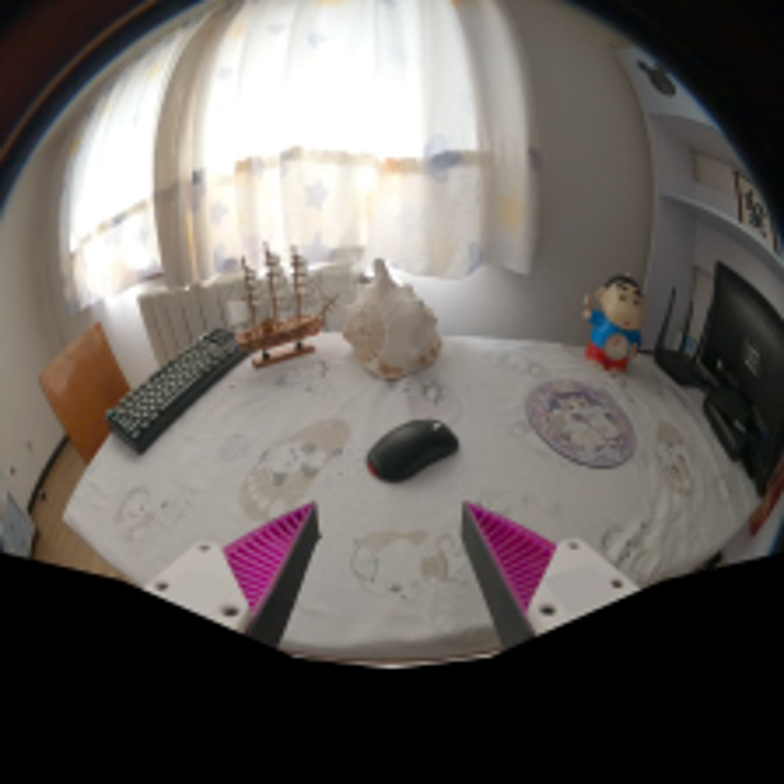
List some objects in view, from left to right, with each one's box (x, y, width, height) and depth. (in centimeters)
- black keyboard: [105, 329, 140, 126]; 39.9 cm
- white radiator: [136, 270, 224, 94]; 82.7 cm
- wooden model ship: [234, 245, 102, 123]; 55.0 cm
- large conch shell: [343, 259, 98, 119]; 51.6 cm
- black computer mouse: [368, 420, 90, 63]; 37.6 cm
- round purple mouse pad: [525, 378, 112, 91]; 43.8 cm
- cartoon boy figurine: [584, 276, 60, 95]; 49.8 cm

